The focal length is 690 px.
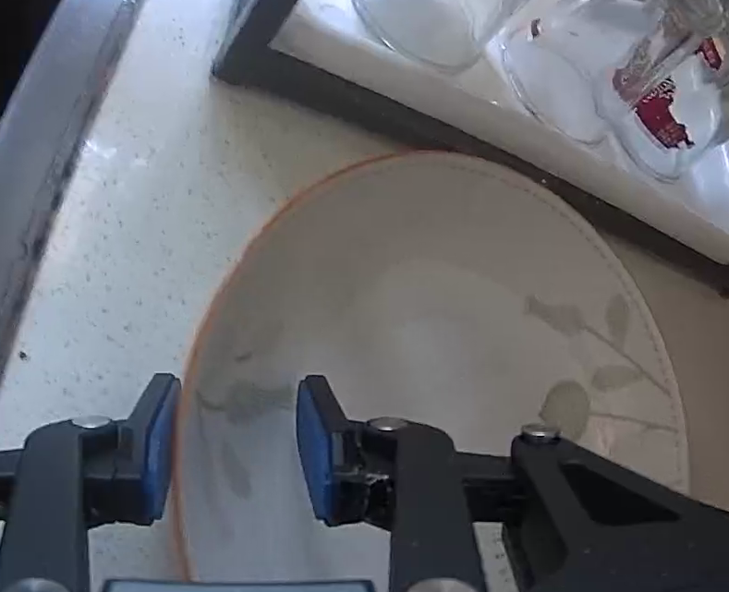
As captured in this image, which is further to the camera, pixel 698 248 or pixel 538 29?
pixel 698 248

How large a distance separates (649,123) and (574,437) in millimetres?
157

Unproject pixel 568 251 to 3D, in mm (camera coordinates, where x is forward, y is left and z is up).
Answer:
(228, -70, 14)

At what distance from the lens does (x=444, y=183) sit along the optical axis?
0.671ft

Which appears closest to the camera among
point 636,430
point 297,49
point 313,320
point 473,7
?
point 313,320

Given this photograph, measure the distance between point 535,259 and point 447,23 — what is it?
107mm

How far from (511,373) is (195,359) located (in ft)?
0.393

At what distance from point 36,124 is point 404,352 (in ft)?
0.427

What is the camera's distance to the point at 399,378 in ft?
0.698

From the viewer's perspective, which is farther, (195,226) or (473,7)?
(473,7)

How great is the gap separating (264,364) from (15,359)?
0.065 meters

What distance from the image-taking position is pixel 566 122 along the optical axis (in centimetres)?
28.4

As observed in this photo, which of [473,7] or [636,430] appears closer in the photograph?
[636,430]

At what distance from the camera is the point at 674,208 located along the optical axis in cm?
29.2

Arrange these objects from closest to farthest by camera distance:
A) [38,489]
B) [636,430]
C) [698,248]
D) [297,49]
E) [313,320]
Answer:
1. [38,489]
2. [313,320]
3. [297,49]
4. [636,430]
5. [698,248]

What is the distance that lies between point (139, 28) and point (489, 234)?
5.15 inches

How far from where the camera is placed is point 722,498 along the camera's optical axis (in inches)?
11.64

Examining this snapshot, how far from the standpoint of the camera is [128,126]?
7.54 inches

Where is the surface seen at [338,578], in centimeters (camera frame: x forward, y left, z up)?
(18.7, 0.5, -8.1)

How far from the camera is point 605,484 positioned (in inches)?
3.61

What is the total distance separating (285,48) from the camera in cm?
21.1

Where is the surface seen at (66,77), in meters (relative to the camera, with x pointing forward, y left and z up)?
(0.185, 0.088, 0.065)

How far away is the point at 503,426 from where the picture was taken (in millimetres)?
225
